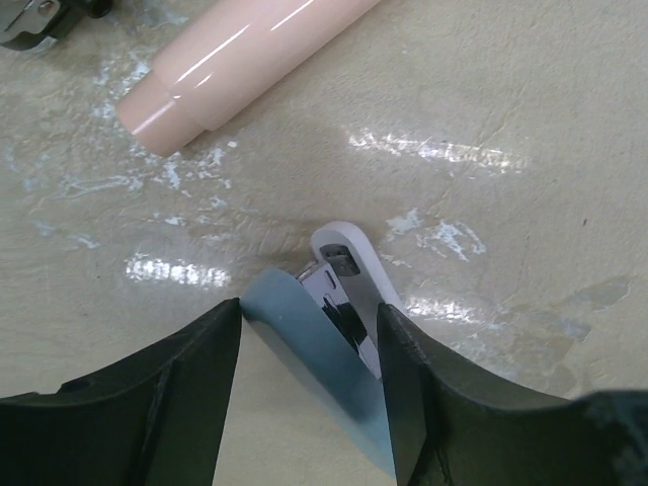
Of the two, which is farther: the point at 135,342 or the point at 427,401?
the point at 135,342

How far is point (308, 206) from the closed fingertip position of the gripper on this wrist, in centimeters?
4.5

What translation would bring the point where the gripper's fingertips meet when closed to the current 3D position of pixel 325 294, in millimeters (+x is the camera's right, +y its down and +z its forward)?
(6, -6, 5)

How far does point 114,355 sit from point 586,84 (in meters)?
0.235

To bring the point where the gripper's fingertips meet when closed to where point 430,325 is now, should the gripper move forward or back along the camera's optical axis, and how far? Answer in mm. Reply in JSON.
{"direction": "forward", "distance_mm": 33}

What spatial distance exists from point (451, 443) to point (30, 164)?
0.596ft

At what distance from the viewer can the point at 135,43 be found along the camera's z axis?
150mm

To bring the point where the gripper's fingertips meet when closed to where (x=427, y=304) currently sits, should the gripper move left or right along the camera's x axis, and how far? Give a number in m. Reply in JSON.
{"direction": "right", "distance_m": 0.052}

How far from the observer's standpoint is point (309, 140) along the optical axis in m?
0.161

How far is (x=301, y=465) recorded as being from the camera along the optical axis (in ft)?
0.640

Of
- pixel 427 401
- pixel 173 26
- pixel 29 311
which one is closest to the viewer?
pixel 427 401

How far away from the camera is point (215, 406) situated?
0.112 metres

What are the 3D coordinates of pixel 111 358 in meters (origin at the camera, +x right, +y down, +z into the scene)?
(-0.100, 0.051, 0.178)

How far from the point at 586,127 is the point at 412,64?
0.079 meters

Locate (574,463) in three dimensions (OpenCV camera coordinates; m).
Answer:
(0.024, 0.022, 0.039)

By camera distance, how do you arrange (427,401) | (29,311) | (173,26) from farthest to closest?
(29,311) → (173,26) → (427,401)

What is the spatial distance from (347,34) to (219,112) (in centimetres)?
6.0

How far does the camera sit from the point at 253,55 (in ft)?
0.416

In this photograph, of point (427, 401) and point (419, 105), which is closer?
point (427, 401)

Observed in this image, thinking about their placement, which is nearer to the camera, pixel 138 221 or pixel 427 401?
pixel 427 401

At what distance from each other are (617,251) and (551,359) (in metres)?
0.058

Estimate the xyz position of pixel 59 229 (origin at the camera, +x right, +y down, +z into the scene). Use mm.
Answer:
(-114, -7, 164)

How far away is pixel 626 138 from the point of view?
166 mm

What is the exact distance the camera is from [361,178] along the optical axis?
16.5 cm

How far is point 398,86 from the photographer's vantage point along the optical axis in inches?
6.20

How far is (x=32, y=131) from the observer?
155 millimetres

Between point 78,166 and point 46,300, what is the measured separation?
6.1cm
